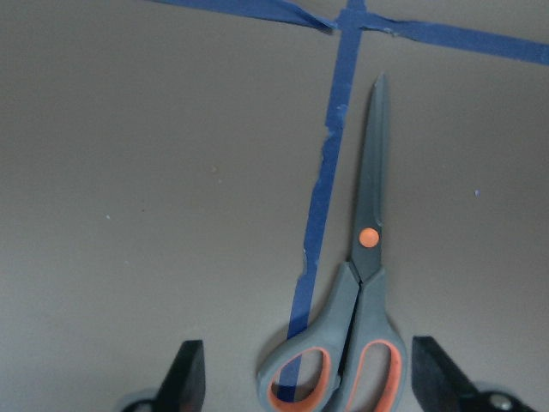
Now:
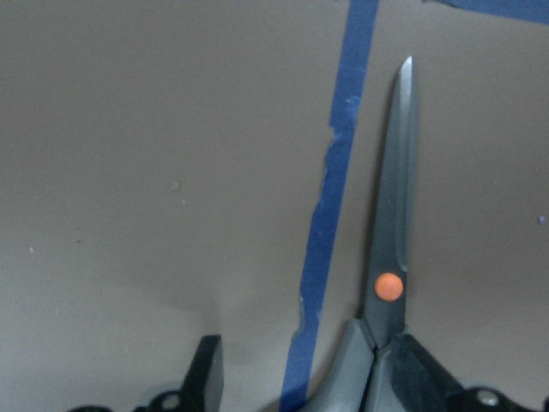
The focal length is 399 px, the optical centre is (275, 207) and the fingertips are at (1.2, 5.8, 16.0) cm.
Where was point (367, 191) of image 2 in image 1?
[352, 172]
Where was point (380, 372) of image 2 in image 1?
[364, 299]
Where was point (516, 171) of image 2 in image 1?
[458, 157]
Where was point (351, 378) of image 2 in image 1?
[342, 305]
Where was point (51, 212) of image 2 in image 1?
[123, 189]
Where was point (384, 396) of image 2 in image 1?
[367, 316]
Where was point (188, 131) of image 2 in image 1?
[223, 130]
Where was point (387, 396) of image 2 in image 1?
[369, 316]
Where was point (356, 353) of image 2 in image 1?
[346, 287]
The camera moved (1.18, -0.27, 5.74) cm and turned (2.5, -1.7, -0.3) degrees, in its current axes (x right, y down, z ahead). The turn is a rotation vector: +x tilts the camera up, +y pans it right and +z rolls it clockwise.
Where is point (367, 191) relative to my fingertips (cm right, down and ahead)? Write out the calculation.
Match in image 1: (352, 172)
Lens distortion: small
Without the rotation = (352, 172) rotated by (-2.5, 1.7, 0.3) degrees = (364, 190)
Shift in x = 364 - 367 = -3 px, too small to triangulate
Depth by eye: about 14.8 cm
Right of the camera = (x - centre x) * depth / focal length = (367 - 275) * 14.8 / 399 = 3.4 cm
Down from the camera = (y - centre y) * depth / focal length = (191 - 207) * 14.8 / 399 = -0.6 cm
Offset = (right, down, depth) - fingertips = (3.4, -0.6, 14.8) - (1.2, 5.8, 16.0) = (2.2, -6.4, -1.2) cm
Would the fingertips close on that exact spot? no
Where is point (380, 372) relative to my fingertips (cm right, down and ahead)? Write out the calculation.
Match in image 1: (364, 299)
Lens distortion: small
Without the rotation = (364, 299) rotated by (-2.5, 1.7, 0.3) degrees = (377, 319)
Shift in y = 319 - 372 = -53 px
Pixels from centre = 319 - 207 = 112 px
Depth = (focal length * move down - pixels from centre * move ahead) / shift = (399 * (-0.27) - 112 * 5.74) / (-53) = (-107.73 - 642.88) / (-53) = -750.61 / (-53) = 14.2 cm
Right of the camera = (x - centre x) * depth / focal length = (380 - 275) * 14.2 / 399 = 3.7 cm
Down from the camera = (y - centre y) * depth / focal length = (372 - 207) * 14.2 / 399 = 5.9 cm
Offset = (right, down, depth) - fingertips = (3.7, 5.9, 14.2) - (1.2, 5.8, 16.0) = (2.5, 0.1, -1.8) cm
Would the fingertips close on that exact spot? maybe
